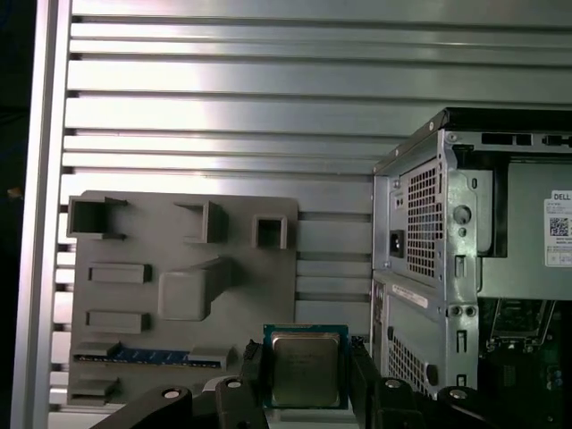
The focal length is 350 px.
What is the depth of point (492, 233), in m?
0.183
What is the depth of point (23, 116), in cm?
124.1
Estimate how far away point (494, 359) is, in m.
0.328
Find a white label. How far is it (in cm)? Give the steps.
Position in the image: (555, 258)
Edges: (558, 190), (558, 266)
Apparent size = 266 − 190 = 76 px
Physical size ≈ 4.2 cm
Depth = focal length × physical size ÷ apparent size = 350 × 4.2 ÷ 76 = 19.3 cm
